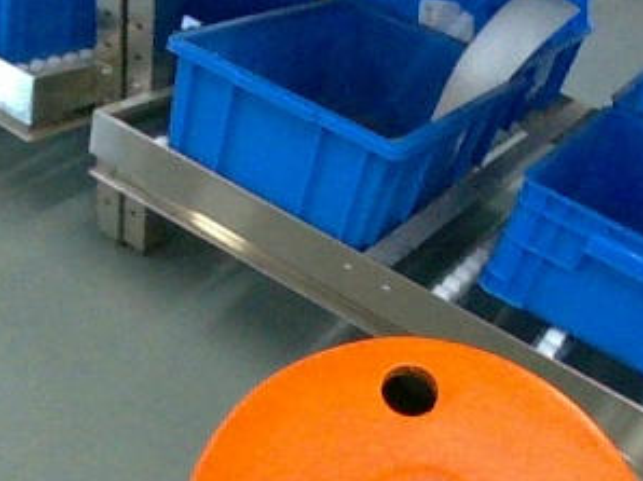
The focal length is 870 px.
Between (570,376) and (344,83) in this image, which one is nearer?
(570,376)

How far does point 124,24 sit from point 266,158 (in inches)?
14.24

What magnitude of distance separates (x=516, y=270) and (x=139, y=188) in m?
0.546

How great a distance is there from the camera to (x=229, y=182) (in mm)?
1167

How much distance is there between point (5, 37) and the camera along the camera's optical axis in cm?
133.5

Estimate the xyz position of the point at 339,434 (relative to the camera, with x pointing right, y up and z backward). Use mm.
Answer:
(2, -18, -77)

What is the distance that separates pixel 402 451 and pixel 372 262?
1.017m

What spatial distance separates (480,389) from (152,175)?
3.893 feet

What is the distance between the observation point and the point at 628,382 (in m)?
1.153

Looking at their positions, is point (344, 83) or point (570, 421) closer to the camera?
point (570, 421)

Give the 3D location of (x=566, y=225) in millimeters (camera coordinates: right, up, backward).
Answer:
(289, 15, -1048)

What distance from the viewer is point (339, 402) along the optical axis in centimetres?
7.9

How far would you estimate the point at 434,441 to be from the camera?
0.076 m

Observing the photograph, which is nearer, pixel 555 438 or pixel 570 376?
pixel 555 438

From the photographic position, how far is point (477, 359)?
8.2 cm

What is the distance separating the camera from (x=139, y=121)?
1302 mm

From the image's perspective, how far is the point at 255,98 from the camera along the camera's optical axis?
111.2 cm

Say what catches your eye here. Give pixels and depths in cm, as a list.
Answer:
- curved pale sheet (503, 44): 138.1 cm
